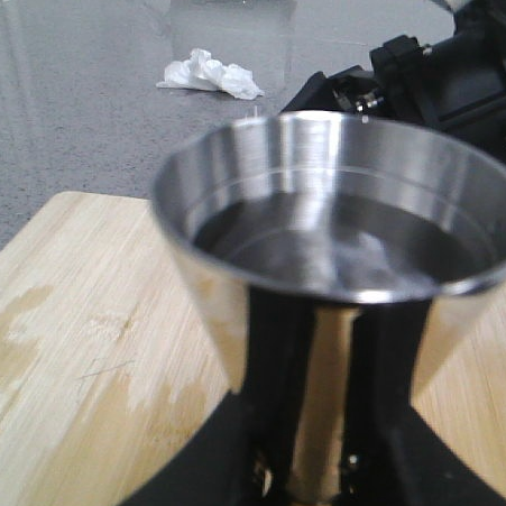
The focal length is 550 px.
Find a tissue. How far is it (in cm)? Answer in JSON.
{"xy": [200, 72], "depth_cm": 49.0}
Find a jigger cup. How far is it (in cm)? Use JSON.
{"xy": [342, 242], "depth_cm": 9.2}
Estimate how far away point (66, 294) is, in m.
0.238
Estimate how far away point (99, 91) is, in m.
0.484
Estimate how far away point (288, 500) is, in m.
0.084
